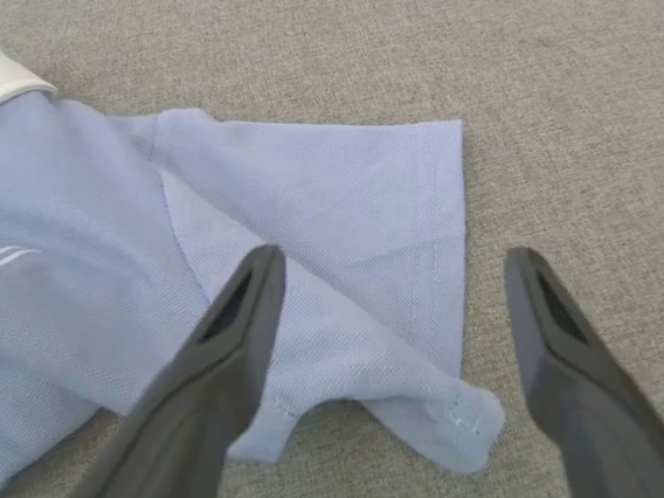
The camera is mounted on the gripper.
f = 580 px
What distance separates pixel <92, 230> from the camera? Around 184 mm
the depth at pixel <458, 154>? Around 220 mm
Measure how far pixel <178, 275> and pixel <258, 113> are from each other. Around 96 mm
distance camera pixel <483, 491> Around 172 mm
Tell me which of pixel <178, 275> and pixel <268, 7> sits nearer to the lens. Pixel <178, 275>
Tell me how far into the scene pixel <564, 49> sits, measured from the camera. Around 258 mm
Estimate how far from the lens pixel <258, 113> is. Around 250 mm
